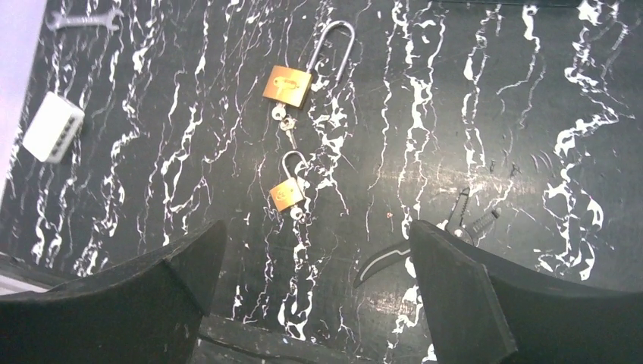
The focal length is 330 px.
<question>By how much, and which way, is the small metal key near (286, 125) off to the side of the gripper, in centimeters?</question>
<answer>Left by 4.1 centimeters</answer>
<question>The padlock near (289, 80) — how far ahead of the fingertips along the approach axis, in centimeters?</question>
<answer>Around 29.5 centimeters</answer>
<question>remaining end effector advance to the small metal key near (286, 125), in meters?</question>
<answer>Around 0.256 meters</answer>
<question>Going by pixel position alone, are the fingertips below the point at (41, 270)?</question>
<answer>No</answer>
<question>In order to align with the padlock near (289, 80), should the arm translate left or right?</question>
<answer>Left</answer>
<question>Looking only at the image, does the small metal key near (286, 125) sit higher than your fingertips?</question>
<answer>Yes</answer>
